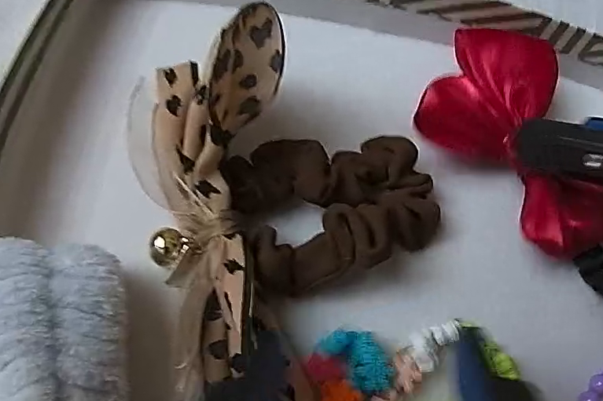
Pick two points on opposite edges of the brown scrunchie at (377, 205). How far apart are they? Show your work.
Actual size ≈ 4.5 cm
Edges: (314, 140), (356, 267)
Apparent size = sqrt((356 - 314)^2 + (267 - 140)^2) = 134 px
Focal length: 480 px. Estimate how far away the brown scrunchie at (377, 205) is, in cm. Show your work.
Distance from the camera = focal length * actual size / apparent size = 480 * 4.5 / 134 = 16.1 cm
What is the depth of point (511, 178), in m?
0.204
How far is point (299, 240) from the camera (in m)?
0.170
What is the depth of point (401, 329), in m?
0.168
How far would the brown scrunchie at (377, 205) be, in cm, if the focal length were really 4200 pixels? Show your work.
Distance from the camera = focal length * actual size / apparent size = 4200 * 4.5 / 134 = 141.0 cm
